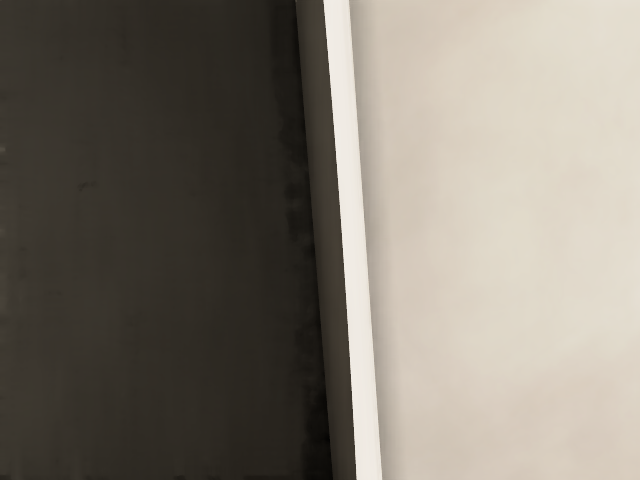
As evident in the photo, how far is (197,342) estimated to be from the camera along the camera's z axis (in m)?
0.25

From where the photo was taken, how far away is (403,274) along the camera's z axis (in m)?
0.84

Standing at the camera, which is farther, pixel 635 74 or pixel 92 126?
pixel 635 74

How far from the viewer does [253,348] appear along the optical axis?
1.206 ft

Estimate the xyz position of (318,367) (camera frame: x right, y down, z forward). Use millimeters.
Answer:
(-2, 183, 782)

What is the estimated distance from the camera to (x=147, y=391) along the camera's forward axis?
0.19m

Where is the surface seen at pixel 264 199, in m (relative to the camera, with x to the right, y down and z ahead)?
(-0.046, -0.033, 0.447)

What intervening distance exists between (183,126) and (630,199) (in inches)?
30.08

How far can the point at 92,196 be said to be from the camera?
0.16 m

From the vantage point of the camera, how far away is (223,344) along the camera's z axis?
295 mm

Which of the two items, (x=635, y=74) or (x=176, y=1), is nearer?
(x=176, y=1)

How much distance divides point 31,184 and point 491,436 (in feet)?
2.84

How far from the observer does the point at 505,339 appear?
0.84 metres

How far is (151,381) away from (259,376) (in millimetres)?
190

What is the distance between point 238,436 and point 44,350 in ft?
0.65

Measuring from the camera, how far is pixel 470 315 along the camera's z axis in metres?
0.84

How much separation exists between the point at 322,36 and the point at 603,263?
0.55 meters

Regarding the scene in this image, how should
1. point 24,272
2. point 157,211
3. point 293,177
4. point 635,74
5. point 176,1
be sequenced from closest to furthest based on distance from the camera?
point 24,272 < point 157,211 < point 176,1 < point 293,177 < point 635,74

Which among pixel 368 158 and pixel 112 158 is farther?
pixel 368 158

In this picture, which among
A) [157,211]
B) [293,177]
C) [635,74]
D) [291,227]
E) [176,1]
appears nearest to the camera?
[157,211]

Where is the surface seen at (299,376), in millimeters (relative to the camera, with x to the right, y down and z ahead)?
(-22, 146, 580)

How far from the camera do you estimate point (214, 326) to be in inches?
11.04

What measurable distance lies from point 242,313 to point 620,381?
0.73m
